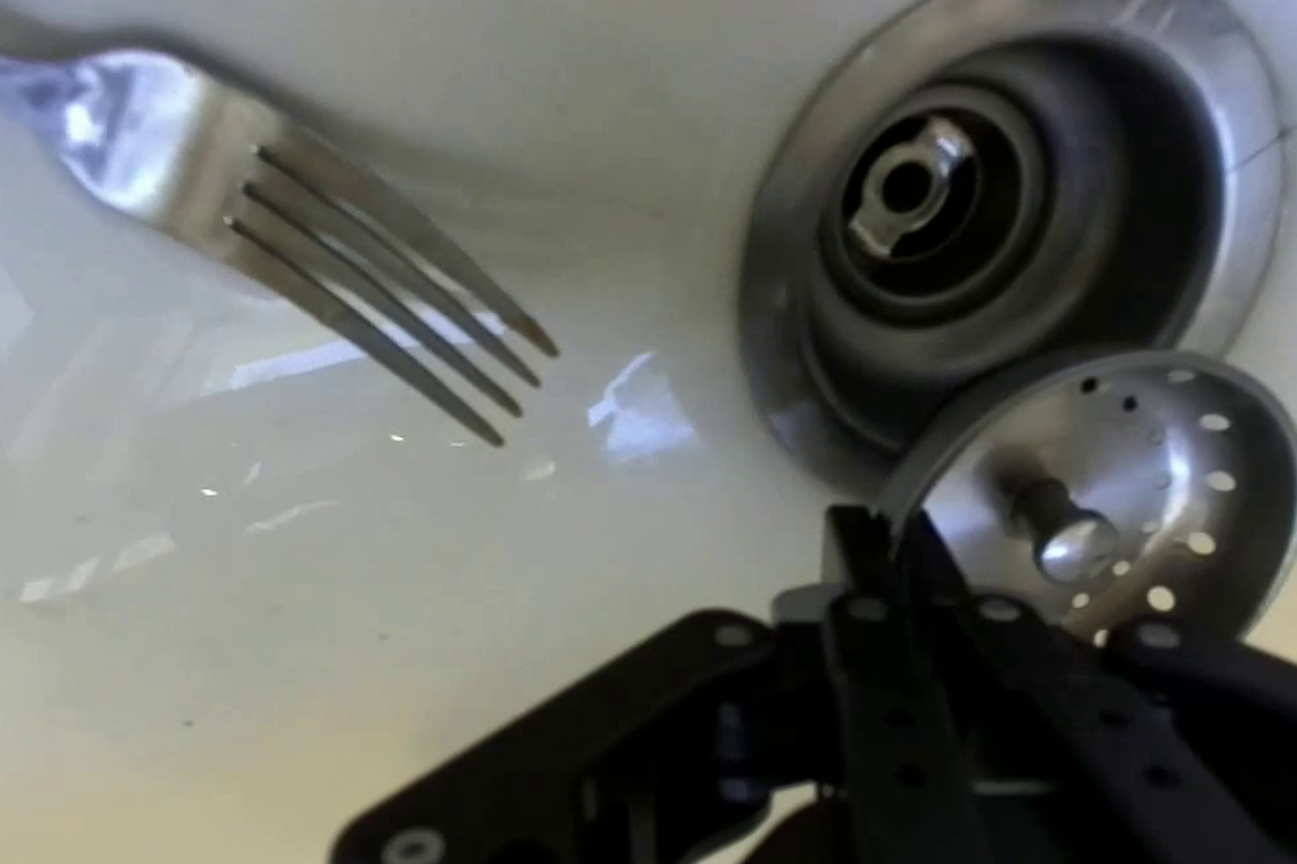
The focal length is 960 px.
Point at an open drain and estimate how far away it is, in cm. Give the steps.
Location: (1111, 221)
Opposite edges: (737, 311), (1275, 92)
Span in pixels = sqrt((1275 - 737)^2 + (311 - 92)^2) = 581 px
Physical span: about 10.6 cm
Depth = focal length * physical span / span in pixels = 960 * 10.6 / 581 = 17.5 cm
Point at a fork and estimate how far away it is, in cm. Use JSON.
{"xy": [157, 144], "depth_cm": 13.6}
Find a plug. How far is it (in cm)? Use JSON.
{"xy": [1163, 482], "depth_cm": 17.7}
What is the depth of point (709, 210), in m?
0.165
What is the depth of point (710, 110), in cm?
15.5
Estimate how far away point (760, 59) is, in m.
0.152
